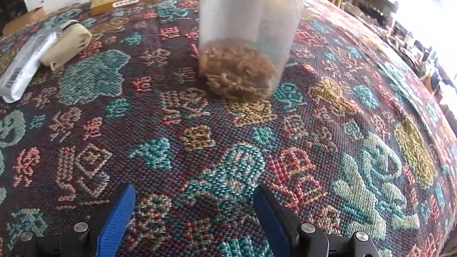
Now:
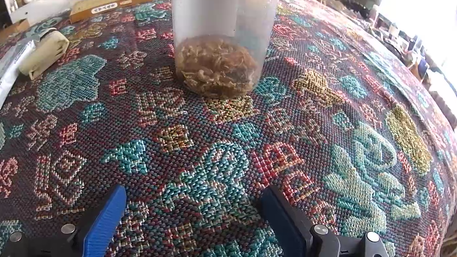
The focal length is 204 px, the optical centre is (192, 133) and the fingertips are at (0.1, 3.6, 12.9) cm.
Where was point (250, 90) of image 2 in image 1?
[269, 95]
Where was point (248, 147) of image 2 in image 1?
[265, 150]
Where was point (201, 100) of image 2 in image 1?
[222, 102]
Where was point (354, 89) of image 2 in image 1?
[366, 99]
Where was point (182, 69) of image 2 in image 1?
[206, 71]
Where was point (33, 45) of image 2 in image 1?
[55, 37]
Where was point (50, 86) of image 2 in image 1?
[73, 79]
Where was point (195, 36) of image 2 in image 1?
[219, 39]
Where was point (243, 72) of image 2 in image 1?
[264, 78]
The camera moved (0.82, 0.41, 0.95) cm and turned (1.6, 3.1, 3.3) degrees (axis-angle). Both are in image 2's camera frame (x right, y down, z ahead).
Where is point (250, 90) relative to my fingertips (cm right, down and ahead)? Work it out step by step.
In image 1: (269, 95)
Lens distortion: small
Without the rotation = (269, 95) rotated by (-1.6, -3.1, -3.3) degrees = (254, 98)
Shift in y = 98 − 90 = 8 px, too small to triangulate
Estimated depth ≈ 17.2 cm
Right of the camera ≈ 5.1 cm
Down from the camera ≈ -3.8 cm
From the fingertips = (right, down, depth) − fingertips = (5.1, -3.8, 17.2) − (0.1, 3.6, 12.9) = (5.0, -7.4, 4.3) cm
Is that point where the fingertips would close? no
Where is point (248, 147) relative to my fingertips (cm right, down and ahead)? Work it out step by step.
In image 1: (265, 150)
Lens distortion: small
Without the rotation = (265, 150) rotated by (-1.6, -3.1, -3.3) degrees = (254, 152)
Shift in x = 254 − 248 = 6 px, too small to triangulate
Estimated depth ≈ 13.8 cm
Right of the camera = (x − centre x) × depth ÷ focal length = (248 − 192) × 13.8 ÷ 204 = 3.8 cm
Down from the camera = (y − centre y) × depth ÷ focal length = (147 − 133) × 13.8 ÷ 204 = 0.9 cm
From the fingertips = (right, down, depth) − fingertips = (3.8, 0.9, 13.8) − (0.1, 3.6, 12.9) = (3.7, -2.7, 0.9) cm
Is that point where the fingertips would close? no
